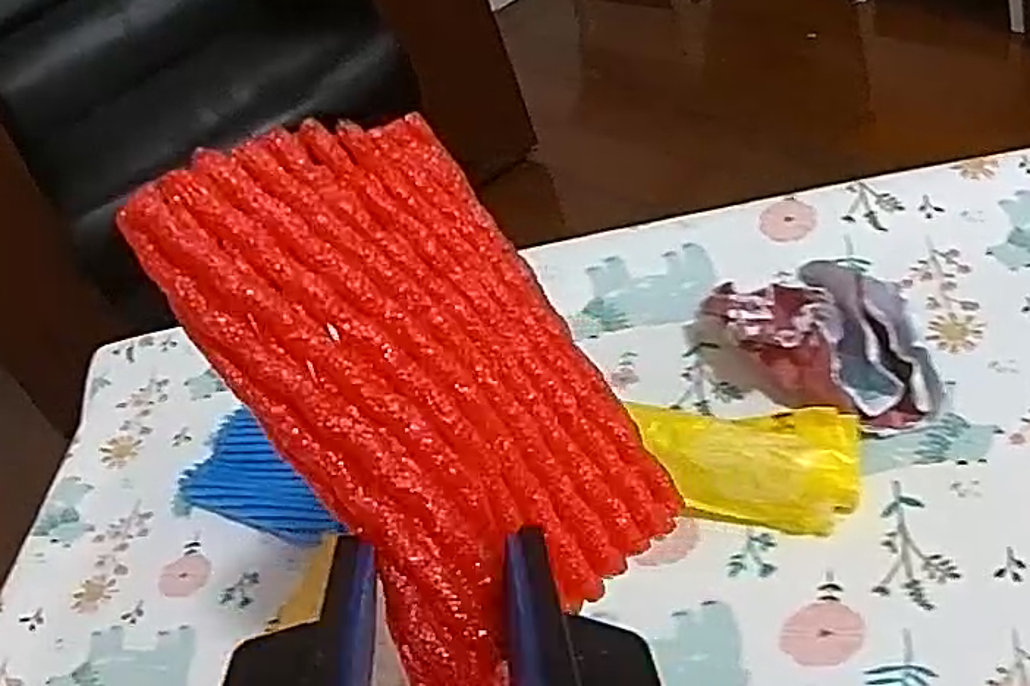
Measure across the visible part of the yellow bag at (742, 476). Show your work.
Actual span ≈ 3.1 cm
Edge pixels: (742, 524), (743, 418)
Span in the image = √((743 − 742)² + (524 − 418)²) = 106 px
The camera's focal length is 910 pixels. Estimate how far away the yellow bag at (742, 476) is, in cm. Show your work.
Distance = focal length × actual span / span in the image = 910 × 3.1 / 106 = 26.6 cm
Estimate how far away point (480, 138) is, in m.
1.43
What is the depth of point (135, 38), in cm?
148.2
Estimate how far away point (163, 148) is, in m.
1.21
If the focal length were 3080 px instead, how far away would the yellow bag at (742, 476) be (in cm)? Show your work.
Distance = focal length × actual span / span in the image = 3080 × 3.1 / 106 = 90.1 cm
